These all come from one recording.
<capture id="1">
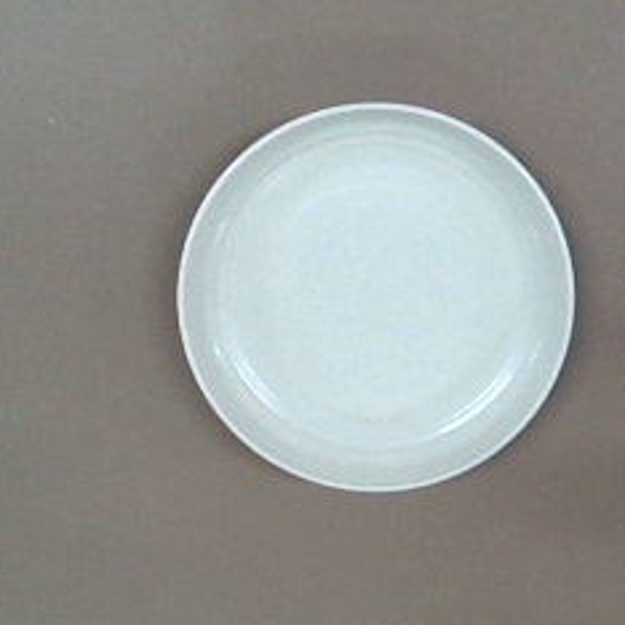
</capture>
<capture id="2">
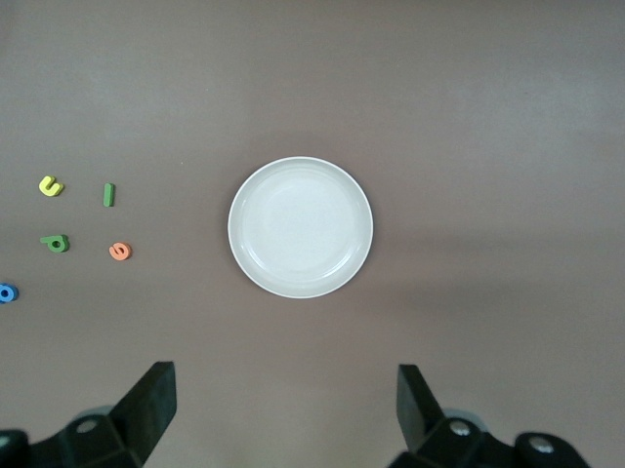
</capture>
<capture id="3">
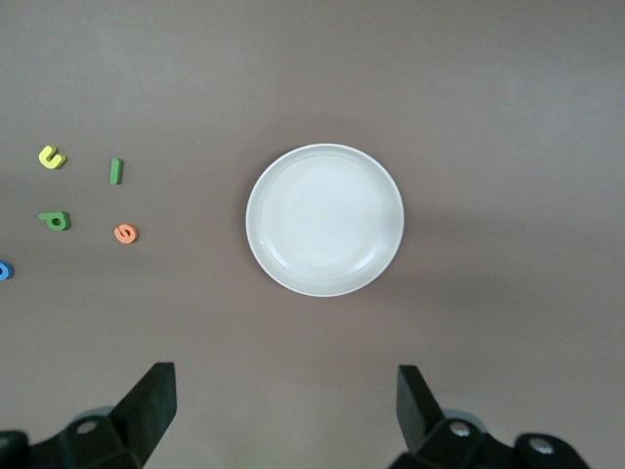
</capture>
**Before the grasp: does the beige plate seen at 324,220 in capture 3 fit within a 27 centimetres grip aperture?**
Yep

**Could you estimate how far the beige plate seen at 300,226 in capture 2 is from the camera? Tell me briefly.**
About 53.8 centimetres.

